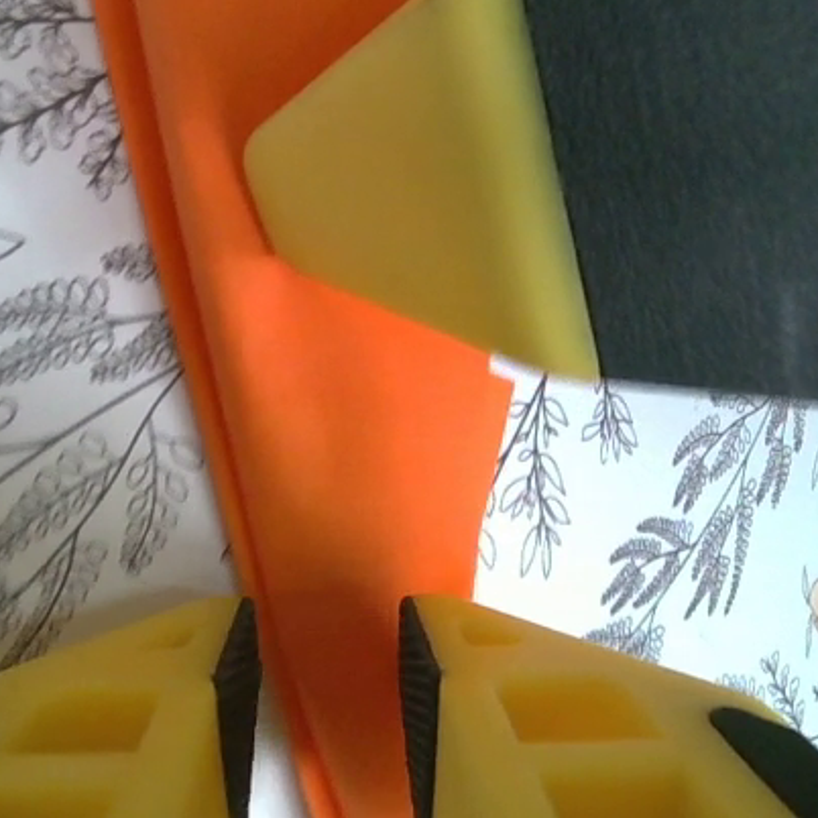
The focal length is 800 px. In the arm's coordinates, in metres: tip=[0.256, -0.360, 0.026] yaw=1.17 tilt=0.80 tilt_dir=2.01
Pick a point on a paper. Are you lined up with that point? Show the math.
Paper: pixel (348, 462)
Spot straight below the gripper: (294, 616)
Error right in the picture ≈ 0.007 m
Error up in the picture ≈ 0.019 m
Picture right, in the arm's axes = (cos(yaw), sin(yaw)) = (cos(1.17), sin(1.17)) = (0.390, 0.921)
Picture up, in the arm's axes = (-sin(yaw), cos(yaw)) = (-0.921, 0.390)
Move = error right × picture right + error up × picture up = 0.007 × (0.390, 0.921) + 0.019 × (-0.921, 0.390) = (-0.015, 0.014) m
Goal = tip + move = (0.256, -0.360) + (-0.015, 0.014) = (0.241, -0.346) m
Distance to move = √((-0.015)² + 0.014²) = 0.021 m
Lined up (within 0.02 m)? 0.021 ≥ 0.02, so no
